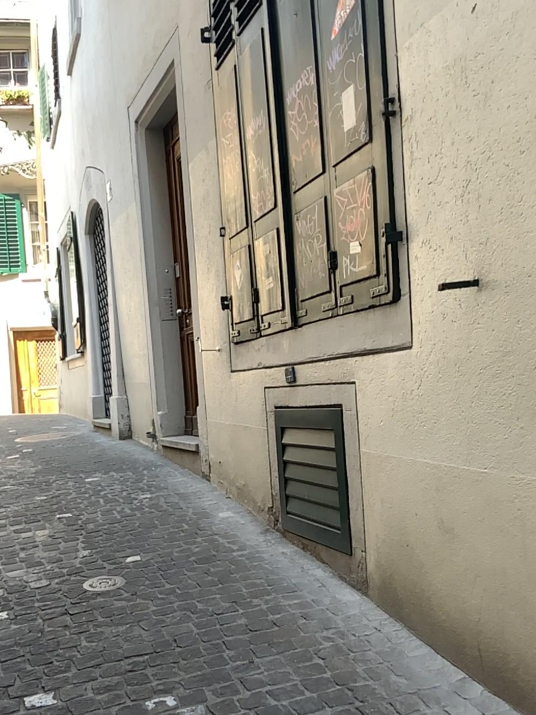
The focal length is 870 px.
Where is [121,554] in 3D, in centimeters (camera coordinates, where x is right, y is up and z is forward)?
(-73, -98, 428)

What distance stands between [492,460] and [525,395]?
26 centimetres

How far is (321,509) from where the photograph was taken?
156 inches

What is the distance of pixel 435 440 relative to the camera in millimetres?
2895

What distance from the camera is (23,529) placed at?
15.8ft

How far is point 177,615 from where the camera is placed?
3.43m

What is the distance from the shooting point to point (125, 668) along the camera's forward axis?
2.96 meters

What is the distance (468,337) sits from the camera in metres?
2.66

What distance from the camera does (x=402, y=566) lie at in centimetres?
318

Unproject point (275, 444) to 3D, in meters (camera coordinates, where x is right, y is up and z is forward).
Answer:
(0.04, -0.44, 4.43)

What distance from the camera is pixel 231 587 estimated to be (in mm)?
3729

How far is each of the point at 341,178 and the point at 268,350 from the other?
1.22 m

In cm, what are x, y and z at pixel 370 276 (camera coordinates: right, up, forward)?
(38, 30, 331)

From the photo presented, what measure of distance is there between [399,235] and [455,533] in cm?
103

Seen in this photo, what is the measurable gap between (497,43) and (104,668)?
2326 mm

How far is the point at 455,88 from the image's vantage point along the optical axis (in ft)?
8.63
